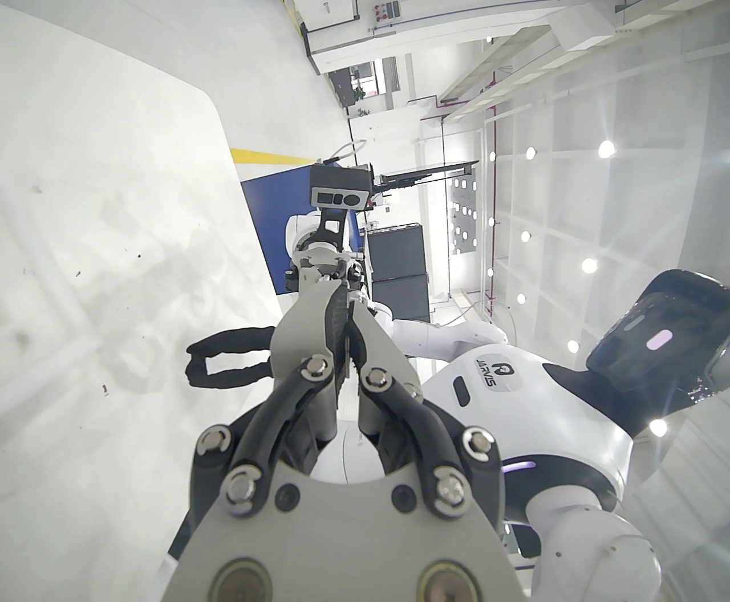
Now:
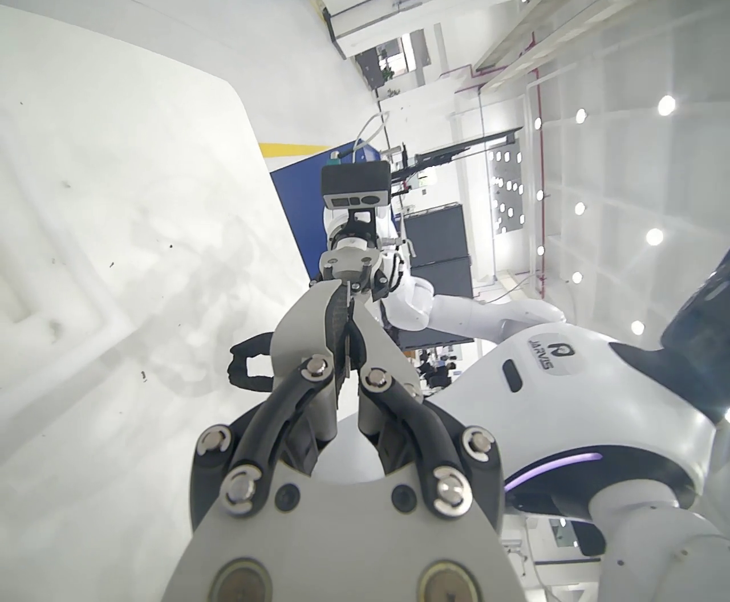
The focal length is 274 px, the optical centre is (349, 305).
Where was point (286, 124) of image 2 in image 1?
[256, 131]
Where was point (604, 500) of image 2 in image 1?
[539, 504]
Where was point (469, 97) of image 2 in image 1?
[433, 125]
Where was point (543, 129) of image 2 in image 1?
[497, 161]
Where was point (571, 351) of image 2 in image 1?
[511, 370]
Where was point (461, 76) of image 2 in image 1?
[426, 105]
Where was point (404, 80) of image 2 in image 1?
[374, 101]
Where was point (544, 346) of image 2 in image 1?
[488, 366]
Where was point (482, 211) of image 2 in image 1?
[439, 233]
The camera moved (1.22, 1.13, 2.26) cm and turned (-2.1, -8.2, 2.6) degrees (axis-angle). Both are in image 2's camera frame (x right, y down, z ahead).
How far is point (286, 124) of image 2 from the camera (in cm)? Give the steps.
In image 1: (256, 131)
Lens distortion: small
With the camera's turn undone = (256, 131) rotated by (2.1, 8.2, -2.6) degrees = (289, 127)
Shift in x = 289 - 286 = 3 px, too small to triangulate
Estimated depth ≈ 221.7 cm
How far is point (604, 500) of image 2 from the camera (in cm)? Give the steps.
In image 1: (539, 504)
Lens distortion: too large to triangulate
Estimated depth ≈ 29.2 cm
